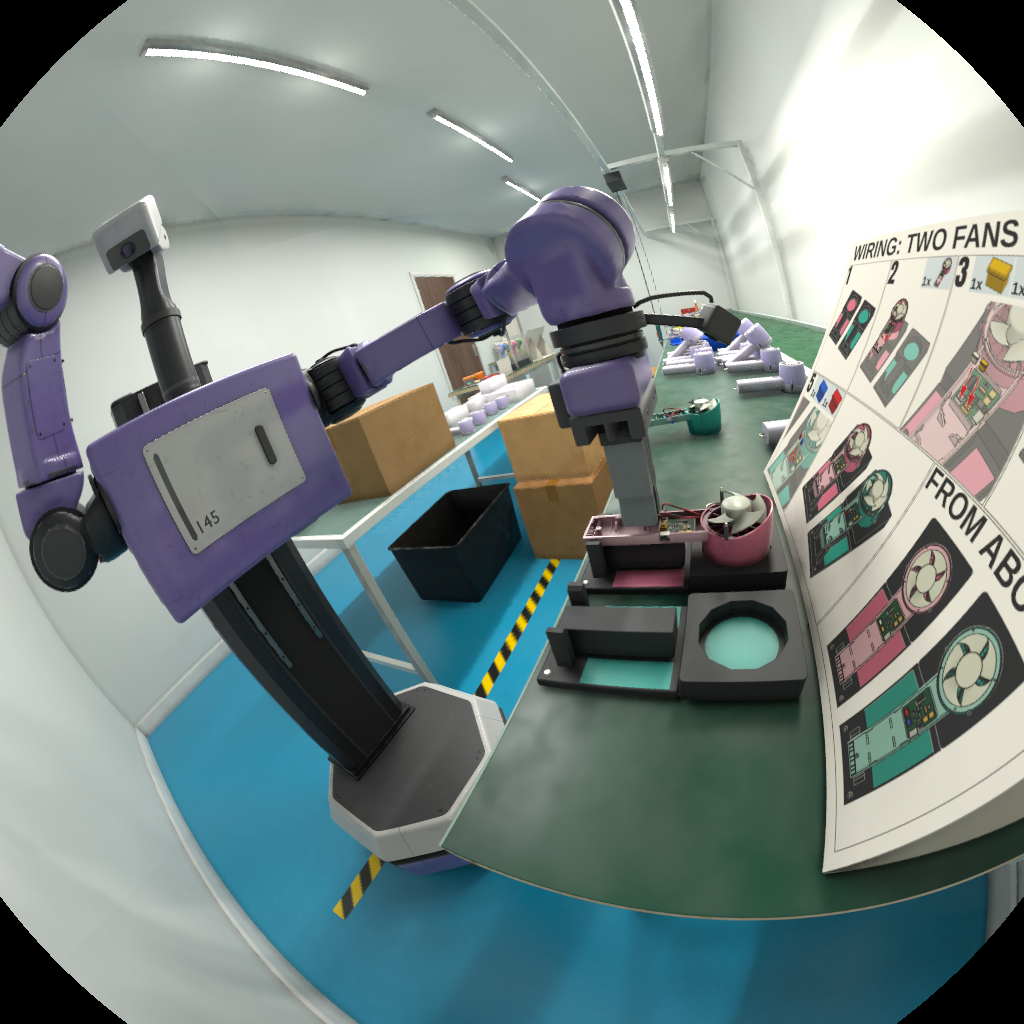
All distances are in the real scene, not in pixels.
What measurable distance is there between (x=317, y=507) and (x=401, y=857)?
28.53 inches

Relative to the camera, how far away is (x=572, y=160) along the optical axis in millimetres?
2654

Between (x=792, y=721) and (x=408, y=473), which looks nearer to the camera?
(x=792, y=721)

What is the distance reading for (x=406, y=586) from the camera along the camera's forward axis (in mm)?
1941

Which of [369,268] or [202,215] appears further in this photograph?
[369,268]

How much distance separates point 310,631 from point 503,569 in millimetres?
1206

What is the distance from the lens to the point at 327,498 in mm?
527

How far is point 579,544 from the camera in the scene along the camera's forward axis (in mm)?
1652

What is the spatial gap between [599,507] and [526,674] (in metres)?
0.722

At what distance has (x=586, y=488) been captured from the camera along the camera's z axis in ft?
4.903

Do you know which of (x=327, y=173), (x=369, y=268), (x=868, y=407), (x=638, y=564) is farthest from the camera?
(x=369, y=268)

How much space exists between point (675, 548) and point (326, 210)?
12.101 feet

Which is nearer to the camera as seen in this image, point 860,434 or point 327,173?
point 860,434

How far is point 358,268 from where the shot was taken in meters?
2.796

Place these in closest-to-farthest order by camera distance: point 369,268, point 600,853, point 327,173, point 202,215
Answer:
point 600,853, point 202,215, point 327,173, point 369,268

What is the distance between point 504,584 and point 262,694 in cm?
128.7

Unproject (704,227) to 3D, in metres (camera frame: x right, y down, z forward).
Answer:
(2.562, -3.787, 3.705)

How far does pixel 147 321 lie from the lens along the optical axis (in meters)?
0.308

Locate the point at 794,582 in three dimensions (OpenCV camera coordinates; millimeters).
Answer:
(225, 56, 246)

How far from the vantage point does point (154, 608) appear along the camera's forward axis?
55.83 inches

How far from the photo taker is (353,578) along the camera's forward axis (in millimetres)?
2206

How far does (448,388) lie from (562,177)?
2.768 metres

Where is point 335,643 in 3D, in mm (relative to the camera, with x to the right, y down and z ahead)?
(-367, 273, 714)
